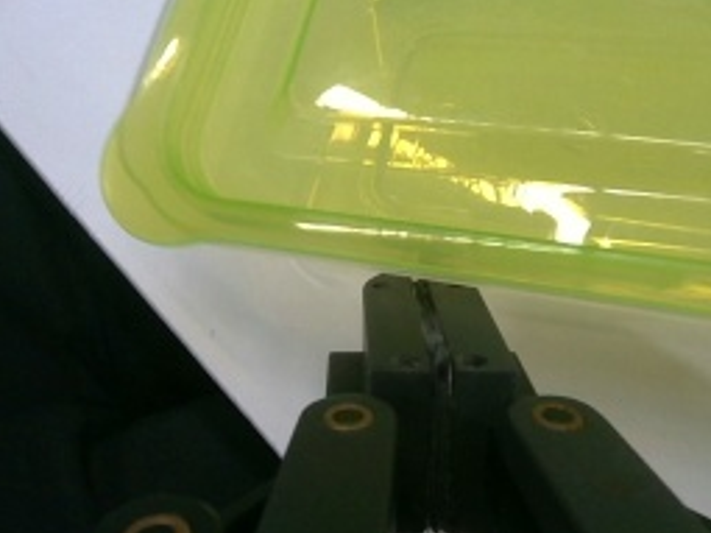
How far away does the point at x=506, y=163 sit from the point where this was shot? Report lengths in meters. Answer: About 0.134 meters
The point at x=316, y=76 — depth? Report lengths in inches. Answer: About 6.6 inches
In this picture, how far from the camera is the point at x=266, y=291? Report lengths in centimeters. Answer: About 14.9 centimeters
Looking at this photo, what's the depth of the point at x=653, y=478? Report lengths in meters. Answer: About 0.059 meters
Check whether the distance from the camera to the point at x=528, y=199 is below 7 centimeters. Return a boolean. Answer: False
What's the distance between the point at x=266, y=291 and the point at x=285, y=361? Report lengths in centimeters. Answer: About 1.9 centimeters
